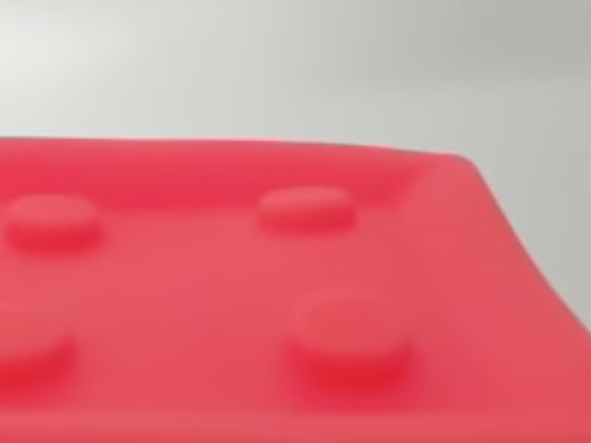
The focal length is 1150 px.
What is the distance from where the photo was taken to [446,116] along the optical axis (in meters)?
0.225

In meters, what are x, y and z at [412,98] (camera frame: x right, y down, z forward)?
(0.023, -0.024, 0.223)

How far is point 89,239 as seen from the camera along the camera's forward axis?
0.282 feet

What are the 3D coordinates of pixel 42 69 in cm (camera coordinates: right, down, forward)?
(-4.9, -2.9, 21.7)

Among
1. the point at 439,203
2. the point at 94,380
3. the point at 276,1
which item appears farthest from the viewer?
the point at 276,1

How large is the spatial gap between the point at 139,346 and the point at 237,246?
1.7 centimetres

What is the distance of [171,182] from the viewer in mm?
95

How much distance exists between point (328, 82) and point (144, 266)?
5.61 inches

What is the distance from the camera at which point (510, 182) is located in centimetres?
23.0

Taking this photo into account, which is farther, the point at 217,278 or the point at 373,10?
the point at 373,10

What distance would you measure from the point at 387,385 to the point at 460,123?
16.1cm

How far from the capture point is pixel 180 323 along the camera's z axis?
75 mm

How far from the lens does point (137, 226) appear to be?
0.090m

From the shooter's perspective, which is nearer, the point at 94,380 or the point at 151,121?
the point at 94,380

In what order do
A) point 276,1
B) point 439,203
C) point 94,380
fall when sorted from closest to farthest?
point 94,380 → point 439,203 → point 276,1

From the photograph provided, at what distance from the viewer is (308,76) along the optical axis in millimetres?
220

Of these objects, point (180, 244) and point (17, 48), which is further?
point (17, 48)

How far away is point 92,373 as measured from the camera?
0.069 m

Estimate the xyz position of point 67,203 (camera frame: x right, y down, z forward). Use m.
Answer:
(-0.018, -0.001, 0.088)

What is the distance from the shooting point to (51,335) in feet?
0.225

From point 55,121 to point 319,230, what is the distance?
0.140 meters

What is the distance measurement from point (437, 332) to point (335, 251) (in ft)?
0.045

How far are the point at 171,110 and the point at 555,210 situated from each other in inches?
3.09
